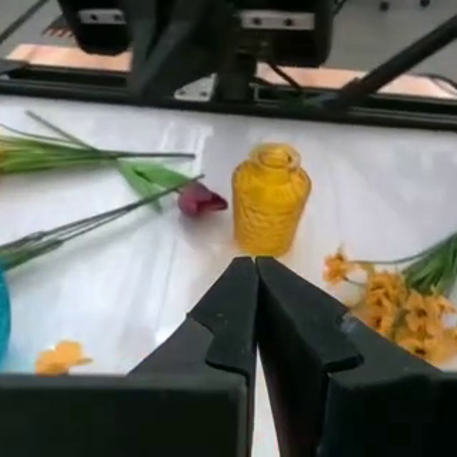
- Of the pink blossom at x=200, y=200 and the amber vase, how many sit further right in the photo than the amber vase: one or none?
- none
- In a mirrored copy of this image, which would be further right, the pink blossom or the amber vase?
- the pink blossom
